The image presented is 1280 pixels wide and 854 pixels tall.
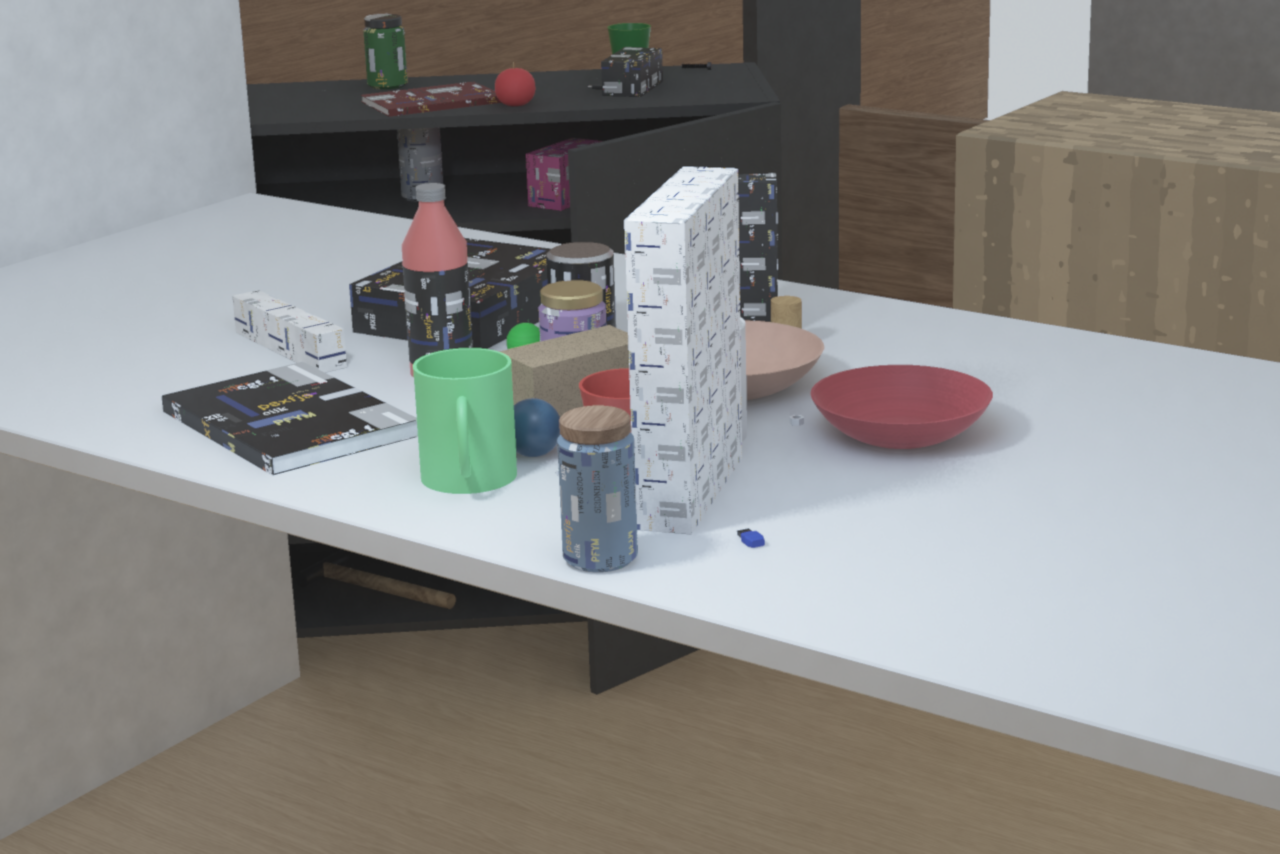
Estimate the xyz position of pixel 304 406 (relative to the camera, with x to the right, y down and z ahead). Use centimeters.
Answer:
(-34.0, -2.1, 225.1)

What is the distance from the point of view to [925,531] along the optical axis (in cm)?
194.5

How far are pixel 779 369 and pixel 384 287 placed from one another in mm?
472

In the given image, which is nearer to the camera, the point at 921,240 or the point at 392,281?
the point at 392,281

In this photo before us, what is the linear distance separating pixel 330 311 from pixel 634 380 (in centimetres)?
79.9

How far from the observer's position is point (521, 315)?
2.52m

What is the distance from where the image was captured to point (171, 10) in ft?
9.86

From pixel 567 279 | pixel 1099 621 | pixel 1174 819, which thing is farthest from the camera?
pixel 1174 819

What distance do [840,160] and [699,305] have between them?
8.914 ft

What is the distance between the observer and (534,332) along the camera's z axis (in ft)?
7.88

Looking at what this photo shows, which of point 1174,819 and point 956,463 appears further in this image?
point 1174,819

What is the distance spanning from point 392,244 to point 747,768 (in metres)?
0.90

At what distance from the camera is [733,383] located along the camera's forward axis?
81.49 inches

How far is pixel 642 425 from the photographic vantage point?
193.0cm

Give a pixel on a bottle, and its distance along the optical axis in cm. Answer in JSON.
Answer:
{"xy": [435, 279], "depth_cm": 233.0}

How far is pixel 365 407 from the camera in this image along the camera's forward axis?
7.357 ft

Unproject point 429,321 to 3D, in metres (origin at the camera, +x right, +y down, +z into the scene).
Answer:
(-0.222, -0.111, 2.346)

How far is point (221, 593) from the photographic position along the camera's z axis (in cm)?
328.6
